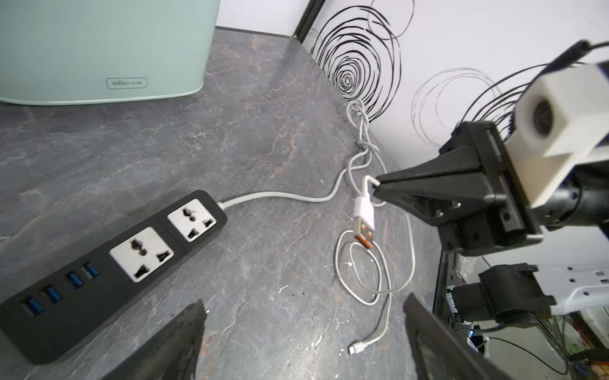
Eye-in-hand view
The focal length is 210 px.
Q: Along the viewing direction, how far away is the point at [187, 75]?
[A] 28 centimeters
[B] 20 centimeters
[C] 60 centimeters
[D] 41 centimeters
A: A
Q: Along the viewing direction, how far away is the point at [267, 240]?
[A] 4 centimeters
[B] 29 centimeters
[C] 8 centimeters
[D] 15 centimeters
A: B
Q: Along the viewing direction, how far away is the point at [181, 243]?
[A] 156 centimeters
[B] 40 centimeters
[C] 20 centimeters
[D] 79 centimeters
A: C
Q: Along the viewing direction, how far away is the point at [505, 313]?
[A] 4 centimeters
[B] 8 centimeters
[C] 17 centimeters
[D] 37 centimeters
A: D
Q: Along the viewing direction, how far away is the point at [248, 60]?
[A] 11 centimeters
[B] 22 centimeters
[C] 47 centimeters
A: C
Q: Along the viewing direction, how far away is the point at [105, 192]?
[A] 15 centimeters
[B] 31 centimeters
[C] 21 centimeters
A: C
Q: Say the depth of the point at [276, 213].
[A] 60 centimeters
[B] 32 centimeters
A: B
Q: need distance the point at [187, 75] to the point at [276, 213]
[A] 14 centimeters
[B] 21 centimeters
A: B
